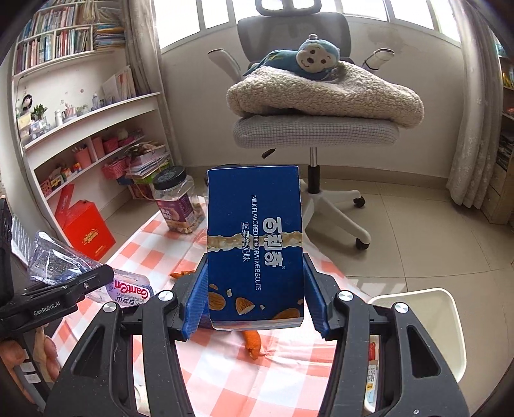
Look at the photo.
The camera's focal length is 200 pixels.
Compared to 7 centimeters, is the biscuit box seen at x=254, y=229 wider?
No.
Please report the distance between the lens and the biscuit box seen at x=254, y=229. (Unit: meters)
About 0.108 meters from the camera.
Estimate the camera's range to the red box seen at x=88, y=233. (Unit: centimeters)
77.4 centimeters from the camera.
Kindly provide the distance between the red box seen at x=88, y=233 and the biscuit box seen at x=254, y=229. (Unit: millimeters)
It comes to 1133 millimeters.
